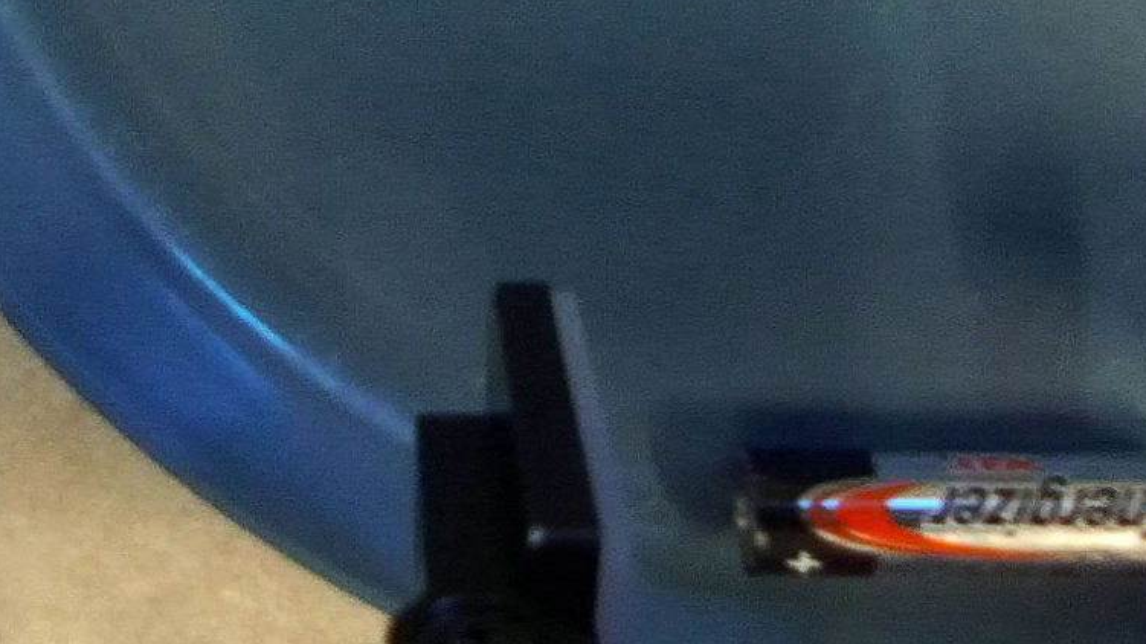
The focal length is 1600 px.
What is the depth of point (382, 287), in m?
0.178
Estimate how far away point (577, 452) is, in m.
0.120
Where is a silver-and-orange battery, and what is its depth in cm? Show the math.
Pixel: (847, 515)
Endpoints: (980, 454), (980, 571)
Size in pixels = 571 - 454 = 117 px
Physical size ≈ 1.3 cm
Distance = focal length * physical size / size in pixels = 1600 * 1.3 / 117 = 17.8 cm
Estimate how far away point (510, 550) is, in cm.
12.0
